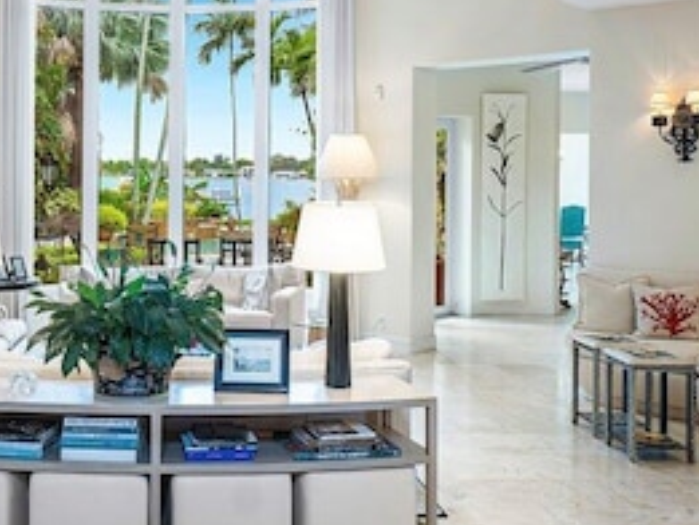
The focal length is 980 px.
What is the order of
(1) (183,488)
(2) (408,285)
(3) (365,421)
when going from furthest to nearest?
(2) (408,285) > (3) (365,421) > (1) (183,488)

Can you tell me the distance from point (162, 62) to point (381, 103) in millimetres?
2248

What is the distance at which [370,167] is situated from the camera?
903 centimetres

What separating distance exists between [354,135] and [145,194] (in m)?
2.18

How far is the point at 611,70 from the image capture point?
8.30 meters

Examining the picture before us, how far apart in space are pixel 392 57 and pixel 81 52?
3.04m

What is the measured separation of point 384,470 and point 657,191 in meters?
5.01

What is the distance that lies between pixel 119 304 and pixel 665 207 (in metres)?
5.60

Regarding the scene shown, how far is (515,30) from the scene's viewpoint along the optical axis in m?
8.74

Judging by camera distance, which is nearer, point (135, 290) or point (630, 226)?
point (135, 290)

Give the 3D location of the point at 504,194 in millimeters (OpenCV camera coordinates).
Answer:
(1803, -844, 12377)

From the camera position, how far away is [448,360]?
362 inches

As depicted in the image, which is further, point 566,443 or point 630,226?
point 630,226

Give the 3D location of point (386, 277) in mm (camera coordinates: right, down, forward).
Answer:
(315, 126, 9474)

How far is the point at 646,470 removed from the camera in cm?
595

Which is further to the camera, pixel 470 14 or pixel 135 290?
pixel 470 14

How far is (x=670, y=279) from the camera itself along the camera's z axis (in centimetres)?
791

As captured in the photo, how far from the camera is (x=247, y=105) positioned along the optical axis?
983cm

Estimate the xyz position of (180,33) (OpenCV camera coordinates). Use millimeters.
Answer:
(-1695, -2317, 9684)

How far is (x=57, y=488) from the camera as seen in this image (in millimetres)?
3611

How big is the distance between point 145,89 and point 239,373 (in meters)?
6.28

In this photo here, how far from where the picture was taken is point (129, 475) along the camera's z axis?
3674mm

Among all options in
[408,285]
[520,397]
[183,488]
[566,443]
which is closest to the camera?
[183,488]
